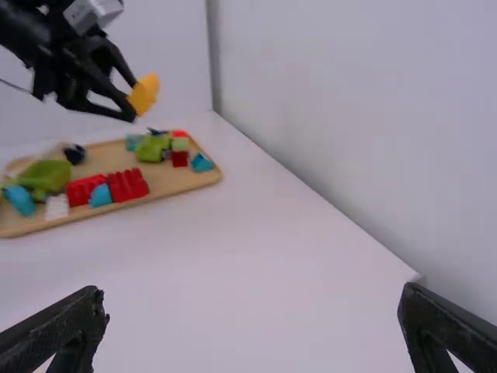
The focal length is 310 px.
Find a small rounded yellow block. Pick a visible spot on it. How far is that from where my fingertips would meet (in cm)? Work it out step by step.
Where the fingertips would meet: pixel (251, 301), depth ≈ 9.5 cm
Small rounded yellow block: pixel (142, 97), depth ≈ 35.1 cm
Ahead = object depth - fingertip depth = 35.1 - 9.5 = 25.6 cm
Right of the fingertips ≈ -12.4 cm
Down from the fingertips ≈ -14.2 cm
Distance = √(ahead² + right² + down²) = √(25.6² + (-12.4)² + (-14.2)²) = 31.8 cm
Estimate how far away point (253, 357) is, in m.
0.312
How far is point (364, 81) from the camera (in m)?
0.443
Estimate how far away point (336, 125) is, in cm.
51.7
